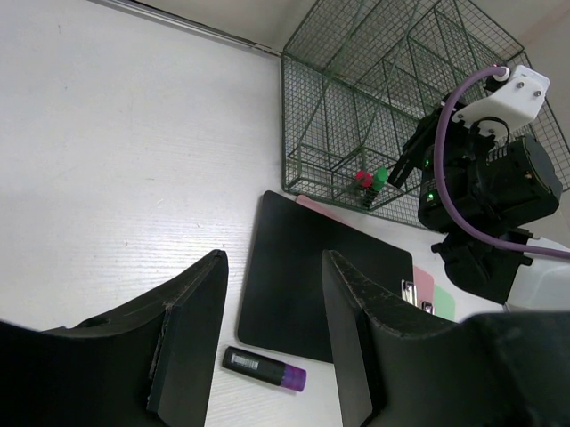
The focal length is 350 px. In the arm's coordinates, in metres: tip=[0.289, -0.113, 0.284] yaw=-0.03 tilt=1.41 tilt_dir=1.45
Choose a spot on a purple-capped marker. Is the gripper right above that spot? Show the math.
Purple-capped marker: pixel (276, 373)
Going straight down, the gripper lands at: (148, 343)
Gap right in the image ≈ 0.143 m
Gap up in the image ≈ -0.024 m
Image right, in the arm's axes = (cos(yaw), sin(yaw)) = (cos(-0.03), sin(-0.03)) = (1.000, -0.030)
Image up, in the arm's axes = (-sin(yaw), cos(yaw)) = (0.030, 1.000)
Move = gap right × image right + gap up × image up = 0.143 × (1.000, -0.030) + (-0.024) × (0.030, 1.000) = (0.142, -0.028) m
Target = tip + move = (0.289, -0.113) + (0.142, -0.028) = (0.431, -0.141) m
Length of the move = √(0.142² + (-0.028)²) = 0.145 m
Lined up (within 0.02 m)? 0.145 ≥ 0.02, so no
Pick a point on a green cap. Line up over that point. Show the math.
Green cap: pixel (380, 177)
Going straight down, the gripper lands at: (148, 343)
Gap right in the image ≈ 0.266 m
Gap up in the image ≈ 0.240 m
Image right, in the arm's axes = (cos(yaw), sin(yaw)) = (cos(-0.03), sin(-0.03)) = (1.000, -0.030)
Image up, in the arm's axes = (-sin(yaw), cos(yaw)) = (0.030, 1.000)
Move = gap right × image right + gap up × image up = 0.266 × (1.000, -0.030) + 0.240 × (0.030, 1.000) = (0.273, 0.232) m
Target = tip + move = (0.289, -0.113) + (0.273, 0.232) = (0.562, 0.119) m
Length of the move = √(0.273² + 0.232²) = 0.358 m
Lined up already (within 0.02 m)? 0.358 ≥ 0.02, so no
